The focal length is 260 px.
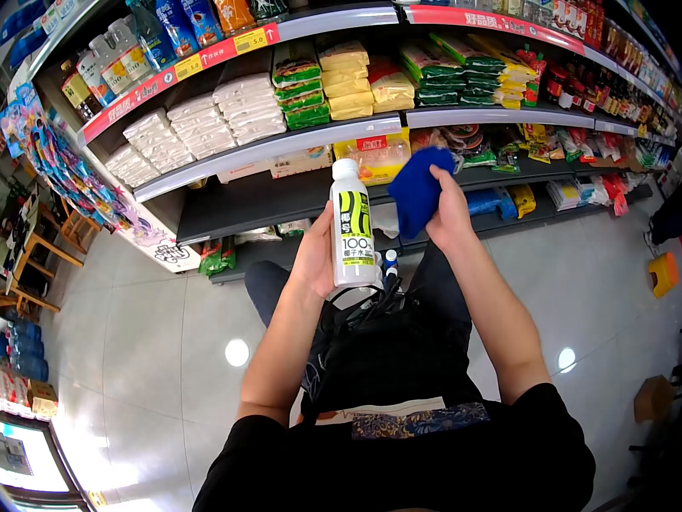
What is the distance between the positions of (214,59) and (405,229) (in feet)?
1.63

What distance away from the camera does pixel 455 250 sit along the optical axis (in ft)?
1.13

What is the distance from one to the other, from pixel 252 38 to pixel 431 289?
2.153ft

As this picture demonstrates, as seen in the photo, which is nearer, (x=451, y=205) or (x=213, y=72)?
(x=451, y=205)

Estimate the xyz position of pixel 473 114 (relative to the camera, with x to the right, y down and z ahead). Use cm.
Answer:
(37.8, -38.7, 58.5)

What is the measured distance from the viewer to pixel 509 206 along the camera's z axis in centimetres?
96.5

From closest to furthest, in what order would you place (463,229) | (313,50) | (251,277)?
(463,229) → (313,50) → (251,277)

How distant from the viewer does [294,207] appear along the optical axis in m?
1.04

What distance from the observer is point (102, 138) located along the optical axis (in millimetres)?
483

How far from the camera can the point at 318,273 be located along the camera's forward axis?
1.124ft

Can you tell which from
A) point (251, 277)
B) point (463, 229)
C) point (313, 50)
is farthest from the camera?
point (251, 277)

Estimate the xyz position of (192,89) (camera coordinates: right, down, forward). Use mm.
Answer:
(-398, -455, 523)

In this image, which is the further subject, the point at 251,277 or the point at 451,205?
the point at 251,277

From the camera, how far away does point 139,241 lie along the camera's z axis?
906 mm

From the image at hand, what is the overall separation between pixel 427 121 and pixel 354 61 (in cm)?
25.3

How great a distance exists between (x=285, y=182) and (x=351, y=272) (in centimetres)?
75.8

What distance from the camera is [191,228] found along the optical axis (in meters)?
1.07

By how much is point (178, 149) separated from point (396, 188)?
596mm

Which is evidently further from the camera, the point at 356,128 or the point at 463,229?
the point at 356,128

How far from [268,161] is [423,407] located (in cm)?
89.6

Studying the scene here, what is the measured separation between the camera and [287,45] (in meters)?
0.52

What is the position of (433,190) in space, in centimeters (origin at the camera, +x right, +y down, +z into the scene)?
(14.2, -9.9, 37.5)

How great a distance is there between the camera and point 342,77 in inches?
19.57
